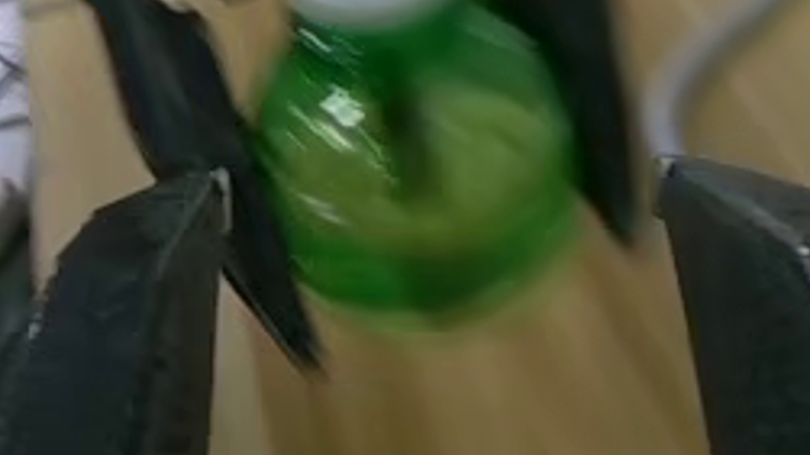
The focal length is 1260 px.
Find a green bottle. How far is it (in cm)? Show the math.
Location: (414, 124)
Edge pixels: (263, 157), (542, 65)
Apparent span = sqrt((542 - 263)**2 + (157 - 65)**2) = 294 px
Physical span ~ 3.7 cm
Depth = focal length * physical span / apparent span = 1260 * 3.7 / 294 = 15.9 cm
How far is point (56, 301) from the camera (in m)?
0.08
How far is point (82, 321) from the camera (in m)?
0.07
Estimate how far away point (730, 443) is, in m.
0.09
